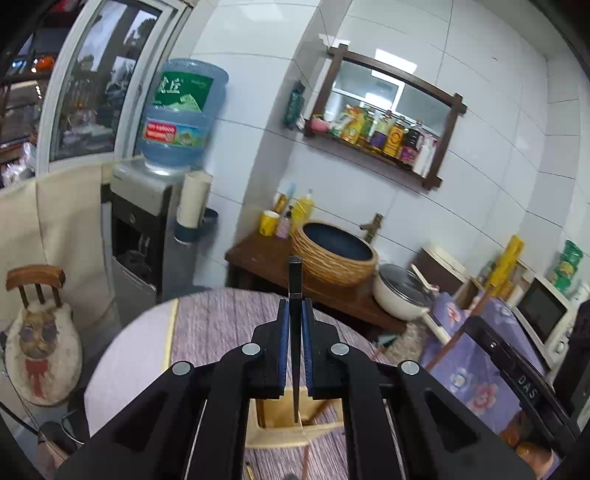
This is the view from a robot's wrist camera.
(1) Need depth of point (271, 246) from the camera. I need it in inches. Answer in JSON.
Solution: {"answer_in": 40.4}
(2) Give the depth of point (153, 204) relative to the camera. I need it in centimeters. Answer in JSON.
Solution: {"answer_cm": 59.8}
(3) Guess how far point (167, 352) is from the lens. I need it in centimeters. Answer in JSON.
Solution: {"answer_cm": 39.7}
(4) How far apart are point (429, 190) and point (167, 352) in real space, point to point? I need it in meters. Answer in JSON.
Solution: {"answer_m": 1.263}
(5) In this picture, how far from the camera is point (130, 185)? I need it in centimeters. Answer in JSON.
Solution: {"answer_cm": 59.4}
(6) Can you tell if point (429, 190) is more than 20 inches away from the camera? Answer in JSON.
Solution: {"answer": true}
